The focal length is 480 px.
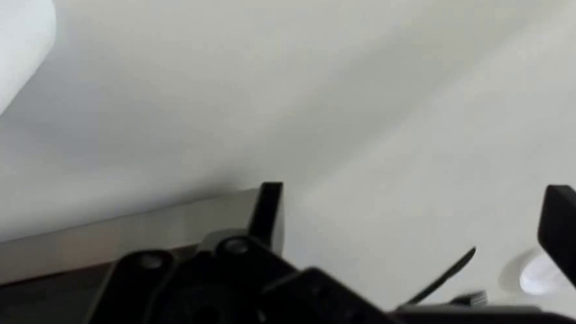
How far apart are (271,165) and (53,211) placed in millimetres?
240

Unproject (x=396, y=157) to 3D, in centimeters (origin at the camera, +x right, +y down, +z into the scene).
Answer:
(12.5, -0.5, 54.3)

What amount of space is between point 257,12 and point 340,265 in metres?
0.364

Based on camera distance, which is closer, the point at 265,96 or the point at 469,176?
the point at 265,96

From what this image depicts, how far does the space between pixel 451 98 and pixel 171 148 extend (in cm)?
30.0

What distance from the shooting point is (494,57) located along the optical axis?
0.474 metres

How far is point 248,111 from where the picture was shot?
489 millimetres

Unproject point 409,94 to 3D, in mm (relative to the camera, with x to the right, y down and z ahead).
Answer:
(127, -71, 492)

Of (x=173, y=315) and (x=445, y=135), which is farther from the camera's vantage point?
(x=445, y=135)

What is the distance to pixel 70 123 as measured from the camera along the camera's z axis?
0.479 metres

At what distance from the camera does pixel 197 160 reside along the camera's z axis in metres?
0.519

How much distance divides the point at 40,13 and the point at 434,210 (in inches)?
18.56

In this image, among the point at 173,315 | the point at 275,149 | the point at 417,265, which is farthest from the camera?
the point at 417,265

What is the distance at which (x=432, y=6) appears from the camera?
1.431 feet

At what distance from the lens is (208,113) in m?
0.486

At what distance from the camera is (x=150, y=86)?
1.517 ft

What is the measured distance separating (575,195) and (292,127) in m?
0.377

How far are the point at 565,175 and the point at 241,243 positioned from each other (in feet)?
1.948

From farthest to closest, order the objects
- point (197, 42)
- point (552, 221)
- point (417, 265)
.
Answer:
point (417, 265)
point (197, 42)
point (552, 221)

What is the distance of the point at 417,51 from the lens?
46.3cm

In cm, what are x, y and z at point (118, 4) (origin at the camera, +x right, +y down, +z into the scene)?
(-14.3, -13.4, 41.4)

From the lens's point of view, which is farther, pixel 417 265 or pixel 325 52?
pixel 417 265

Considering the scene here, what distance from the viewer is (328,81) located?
476 mm
